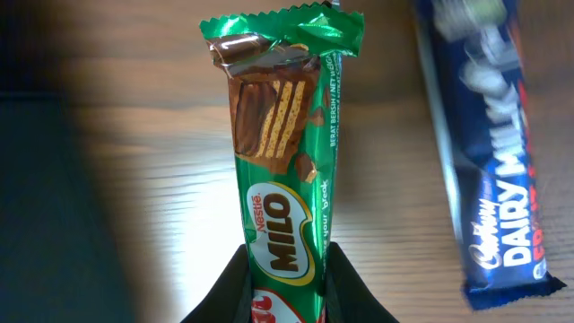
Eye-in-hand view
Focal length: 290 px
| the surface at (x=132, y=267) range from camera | 18 centimetres |
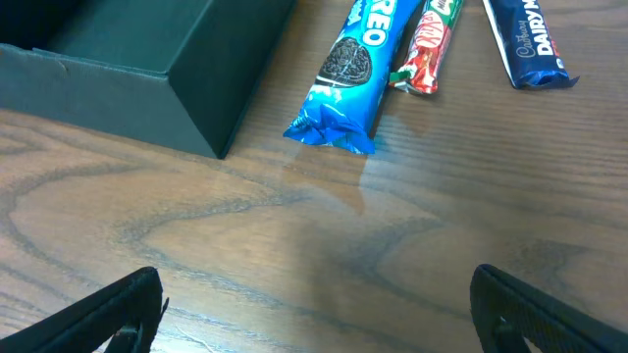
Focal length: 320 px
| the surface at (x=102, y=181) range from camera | 21 centimetres |
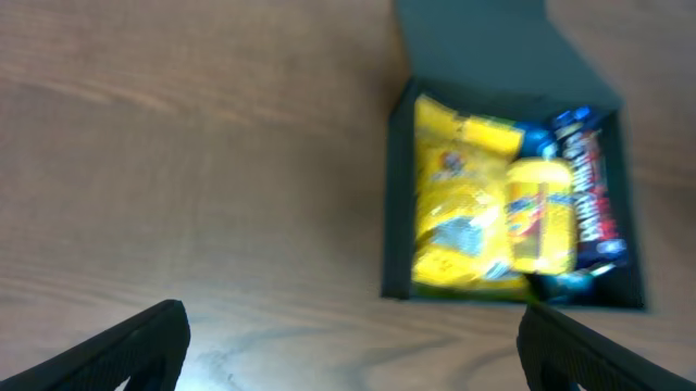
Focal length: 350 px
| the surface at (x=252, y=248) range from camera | 32 centimetres |
